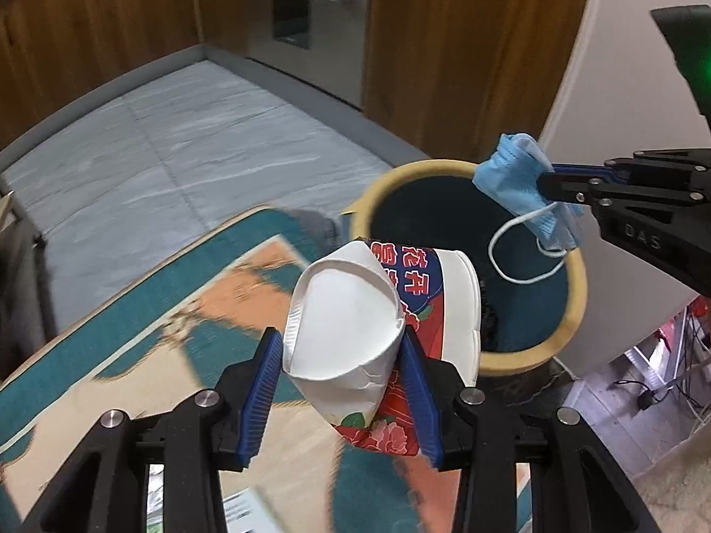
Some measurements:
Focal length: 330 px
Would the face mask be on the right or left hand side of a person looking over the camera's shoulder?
right
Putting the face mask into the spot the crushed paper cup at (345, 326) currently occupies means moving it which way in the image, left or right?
left
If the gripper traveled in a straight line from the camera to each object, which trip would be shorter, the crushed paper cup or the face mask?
the crushed paper cup
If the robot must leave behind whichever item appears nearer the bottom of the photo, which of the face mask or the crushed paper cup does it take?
the face mask
